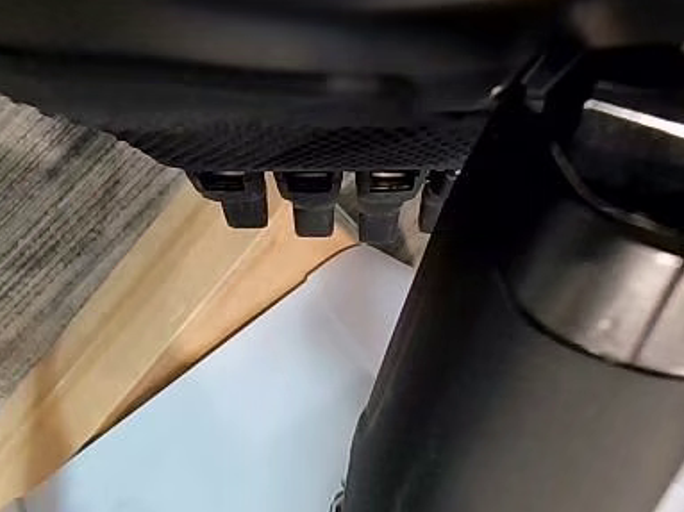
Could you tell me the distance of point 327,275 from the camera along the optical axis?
18.00 inches

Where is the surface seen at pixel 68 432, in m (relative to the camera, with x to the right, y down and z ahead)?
(-0.236, 0.154, 0.467)

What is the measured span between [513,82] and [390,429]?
45mm

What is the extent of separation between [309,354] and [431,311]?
13.41 inches

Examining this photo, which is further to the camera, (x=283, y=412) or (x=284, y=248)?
(x=284, y=248)

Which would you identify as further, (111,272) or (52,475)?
(111,272)

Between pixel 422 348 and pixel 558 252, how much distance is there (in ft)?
0.07

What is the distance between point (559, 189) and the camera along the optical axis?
1.93 inches

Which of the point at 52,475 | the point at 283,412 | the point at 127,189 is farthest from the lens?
the point at 127,189

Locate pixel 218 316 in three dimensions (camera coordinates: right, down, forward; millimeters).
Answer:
(-103, 51, 450)

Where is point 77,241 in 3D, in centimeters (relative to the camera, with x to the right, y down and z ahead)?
(-26.9, -1.4, 55.6)

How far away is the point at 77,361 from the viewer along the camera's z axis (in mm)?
525

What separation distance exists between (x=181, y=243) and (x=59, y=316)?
0.19 metres

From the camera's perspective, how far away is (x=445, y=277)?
6.1cm

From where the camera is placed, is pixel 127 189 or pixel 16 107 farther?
pixel 127 189

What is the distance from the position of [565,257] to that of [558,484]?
0.03m

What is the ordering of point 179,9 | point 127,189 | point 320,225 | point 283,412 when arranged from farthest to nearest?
point 127,189 → point 283,412 → point 320,225 → point 179,9

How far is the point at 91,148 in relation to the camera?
0.53 meters

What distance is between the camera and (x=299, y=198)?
0.16 meters

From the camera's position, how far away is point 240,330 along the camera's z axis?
45.8 cm

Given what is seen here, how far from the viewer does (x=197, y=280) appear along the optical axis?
0.46 metres

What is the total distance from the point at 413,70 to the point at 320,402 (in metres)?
0.33

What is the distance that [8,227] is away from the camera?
1.718 ft
